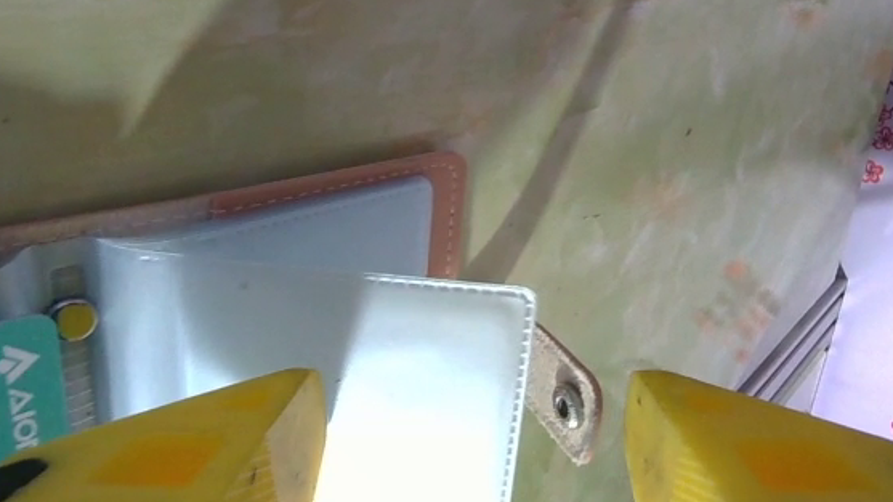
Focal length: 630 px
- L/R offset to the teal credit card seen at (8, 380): 0.066 m to the left
